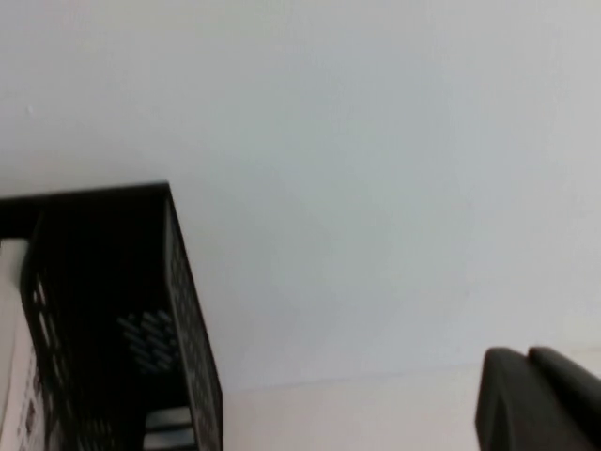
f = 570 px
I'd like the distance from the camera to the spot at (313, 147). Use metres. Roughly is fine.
0.38 m.
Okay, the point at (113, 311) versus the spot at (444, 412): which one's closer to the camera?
The point at (113, 311) is nearer.
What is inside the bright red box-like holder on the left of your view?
The holder is black, not red; a pale item is visible low inside it.
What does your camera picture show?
It shows a black box-like holder with pale items on the left, against a plain pale background, with a dark blurry shape at the bottom right.
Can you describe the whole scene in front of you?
A black, open box-like holder or shelf stands at the left, with some pale items in and beside it. Behind it is a plain, pale bluish-white wall above a light surface. Part of a dark, blurry object, probably your gripper, shows in the bottom right corner.
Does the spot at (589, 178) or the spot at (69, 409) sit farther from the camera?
My answer is the spot at (589, 178).
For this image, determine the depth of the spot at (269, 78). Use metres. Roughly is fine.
It's roughly 0.34 m from the lens.
